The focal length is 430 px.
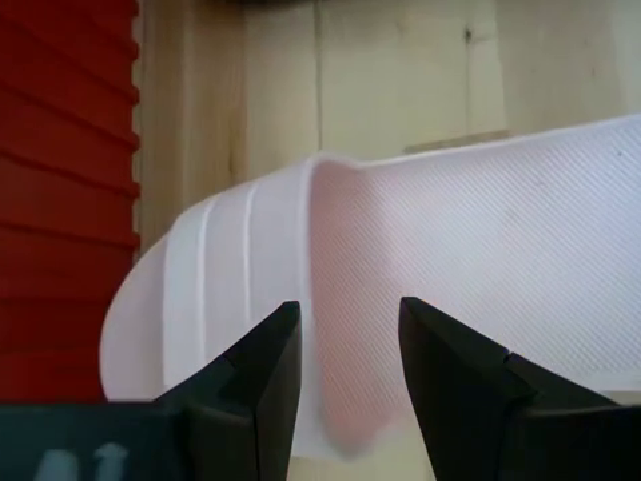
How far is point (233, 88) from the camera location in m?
0.25

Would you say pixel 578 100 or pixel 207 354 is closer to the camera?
pixel 207 354

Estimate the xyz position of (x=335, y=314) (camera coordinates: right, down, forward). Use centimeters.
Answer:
(0.5, 2.5, 14.5)

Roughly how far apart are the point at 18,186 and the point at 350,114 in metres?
0.16

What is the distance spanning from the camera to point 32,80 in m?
0.20

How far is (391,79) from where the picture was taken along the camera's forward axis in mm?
218

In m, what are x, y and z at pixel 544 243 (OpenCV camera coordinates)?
(0.073, 0.001, 0.141)

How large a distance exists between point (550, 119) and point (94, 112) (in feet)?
0.76

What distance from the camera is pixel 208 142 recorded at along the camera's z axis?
9.92 inches

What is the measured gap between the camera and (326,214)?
0.15 metres

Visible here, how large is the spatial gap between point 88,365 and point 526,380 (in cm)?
21.1

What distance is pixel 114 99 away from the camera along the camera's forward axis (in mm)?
256

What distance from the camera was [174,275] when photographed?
160 millimetres

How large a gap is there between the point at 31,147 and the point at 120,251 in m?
0.07

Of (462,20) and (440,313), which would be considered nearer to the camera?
(440,313)

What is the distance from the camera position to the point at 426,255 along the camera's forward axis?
15.1cm

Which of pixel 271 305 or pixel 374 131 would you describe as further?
pixel 374 131

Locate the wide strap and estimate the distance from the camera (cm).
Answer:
(525, 229), 14.4 cm
